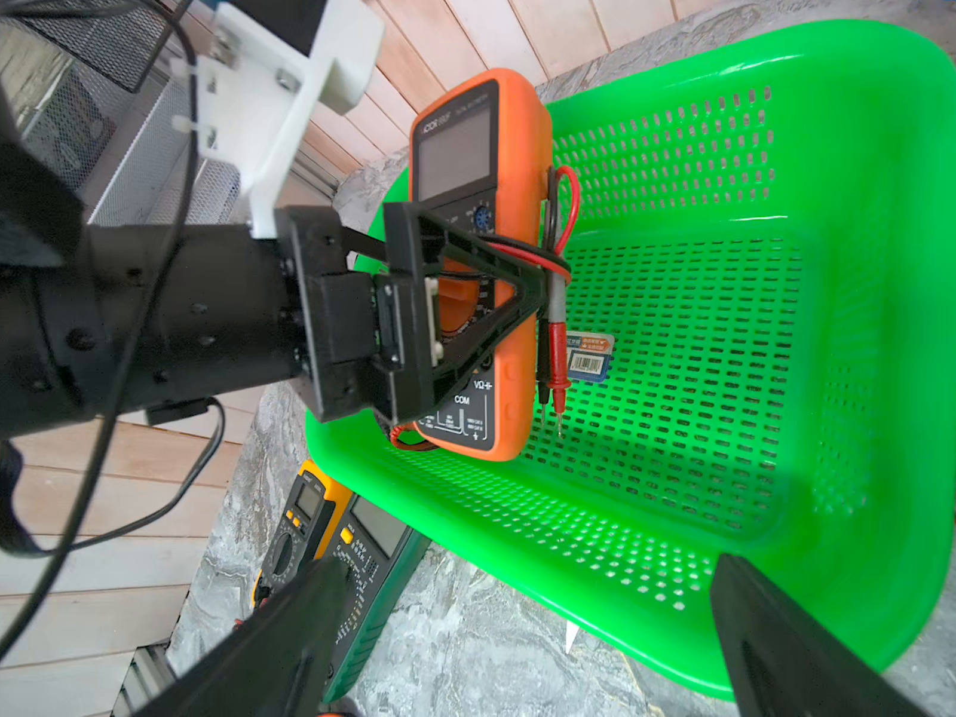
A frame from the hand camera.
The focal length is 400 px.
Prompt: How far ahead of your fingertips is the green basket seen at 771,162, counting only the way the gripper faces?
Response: 7.7 in

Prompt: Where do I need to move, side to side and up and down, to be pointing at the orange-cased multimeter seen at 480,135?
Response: 1.0 in left and 3.5 in up

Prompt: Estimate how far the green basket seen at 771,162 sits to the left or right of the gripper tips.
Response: 5.5 in right

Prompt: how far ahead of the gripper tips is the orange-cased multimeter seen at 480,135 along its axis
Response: 6.2 in

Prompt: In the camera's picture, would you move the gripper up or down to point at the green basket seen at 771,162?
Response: Up

